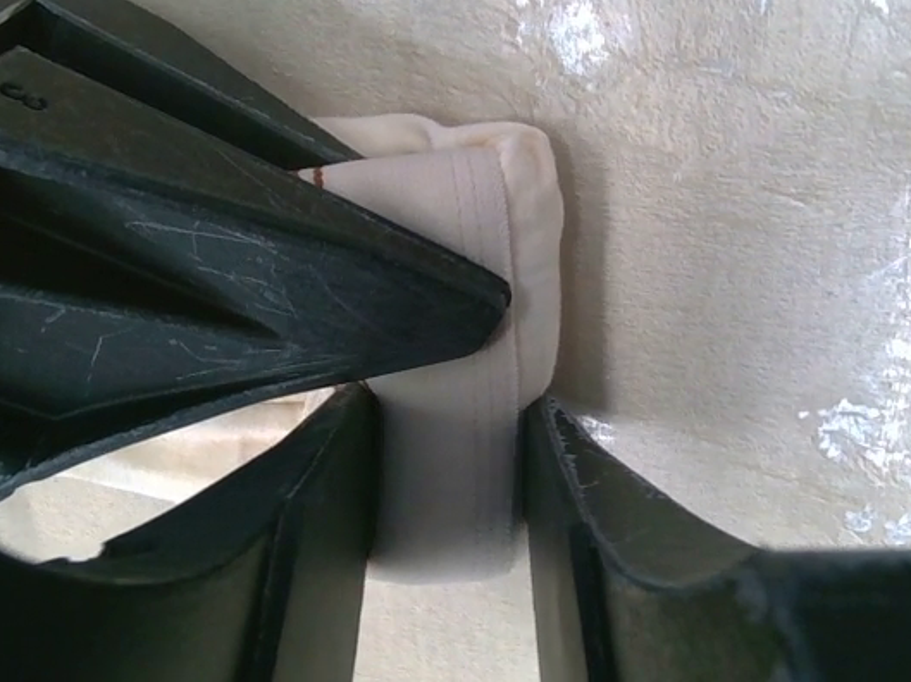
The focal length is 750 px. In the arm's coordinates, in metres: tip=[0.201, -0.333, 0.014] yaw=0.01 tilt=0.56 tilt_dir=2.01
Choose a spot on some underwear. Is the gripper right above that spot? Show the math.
Underwear: at (448, 450)
Going straight down, the gripper lands at: (451, 394)
Gap right in the picture ≈ 0.004 m
Gap up in the picture ≈ -0.001 m
Picture right, in the arm's axes = (cos(yaw), sin(yaw)) = (cos(0.01), sin(0.01)) = (1.000, 0.010)
Picture up, in the arm's axes = (-sin(yaw), cos(yaw)) = (-0.010, 1.000)
Move = gap right × picture right + gap up × picture up = 0.004 × (1.000, 0.010) + (-0.001) × (-0.010, 1.000) = (0.004, -0.001) m
New position = tip + move = (0.201, -0.333) + (0.004, -0.001) = (0.205, -0.334) m
Distance to move = √(0.004² + (-0.001)²) = 0.004 m
Lined up (within 0.02 m)? 0.004 < 0.02, so yes
